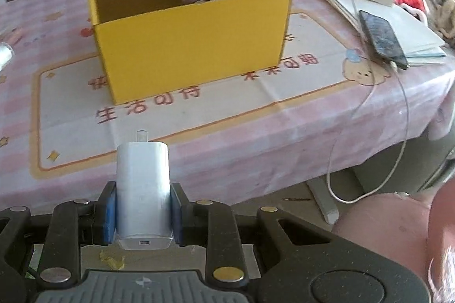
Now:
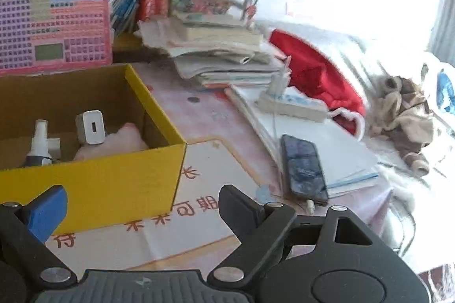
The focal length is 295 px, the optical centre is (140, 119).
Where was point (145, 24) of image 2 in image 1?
out of view
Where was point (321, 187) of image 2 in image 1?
[400, 53]
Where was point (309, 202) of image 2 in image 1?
[392, 63]
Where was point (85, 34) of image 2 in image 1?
out of view
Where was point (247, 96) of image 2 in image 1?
out of view
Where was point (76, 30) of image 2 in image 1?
out of view
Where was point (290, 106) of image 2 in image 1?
out of view
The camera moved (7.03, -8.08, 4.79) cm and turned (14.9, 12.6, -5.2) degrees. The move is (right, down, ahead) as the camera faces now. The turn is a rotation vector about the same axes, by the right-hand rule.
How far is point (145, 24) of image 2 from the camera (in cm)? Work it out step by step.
In image 1: out of view, so can't triangulate
Estimated depth ≈ 77.2 cm
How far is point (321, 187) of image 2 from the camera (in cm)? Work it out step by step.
In image 1: (400, 53)
Lens distortion: too large to triangulate
Estimated depth ≈ 39.4 cm
